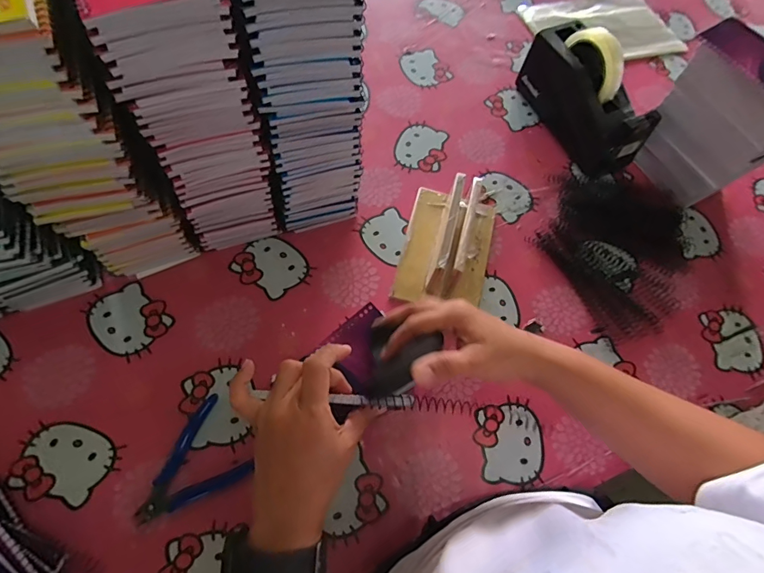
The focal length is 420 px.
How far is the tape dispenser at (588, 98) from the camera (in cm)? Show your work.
Edge pixels: (537, 32), (633, 160)
Actual span ≈ 22.2 cm
Apparent span = √((633 - 537)² + (160 - 32)²) = 160 px
Depth = focal length × actual span / apparent span = 420 × 22.2 / 160 = 58.3 cm
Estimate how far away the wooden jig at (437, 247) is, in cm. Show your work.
Edge pixels: (461, 173), (437, 297)
Actual span ≈ 15.1 cm
Apparent span = √((461 - 437)² + (297 - 173)²) = 126 px
Depth = focal length × actual span / apparent span = 420 × 15.1 / 126 = 50.3 cm
